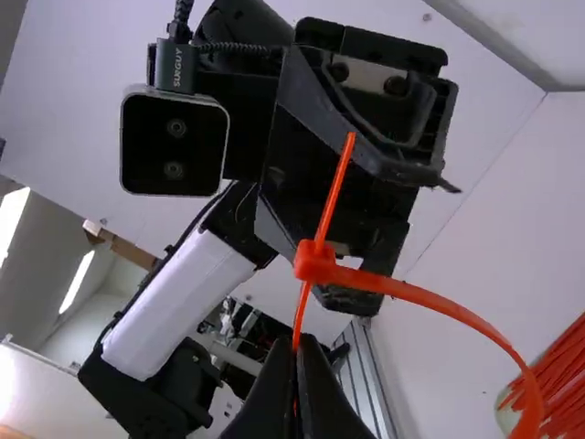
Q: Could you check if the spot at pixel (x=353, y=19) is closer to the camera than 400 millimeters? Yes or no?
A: No.
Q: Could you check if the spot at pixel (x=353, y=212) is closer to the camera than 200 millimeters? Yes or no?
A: Yes.
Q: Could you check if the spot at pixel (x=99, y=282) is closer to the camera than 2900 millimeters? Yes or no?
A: No.
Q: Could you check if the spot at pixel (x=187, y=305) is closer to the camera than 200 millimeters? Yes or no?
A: No.
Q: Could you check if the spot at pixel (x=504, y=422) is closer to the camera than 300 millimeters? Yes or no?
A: No.
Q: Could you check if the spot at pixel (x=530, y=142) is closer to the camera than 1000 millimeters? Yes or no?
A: Yes.
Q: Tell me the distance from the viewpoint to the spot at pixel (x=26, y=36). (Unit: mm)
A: 703 millimeters.
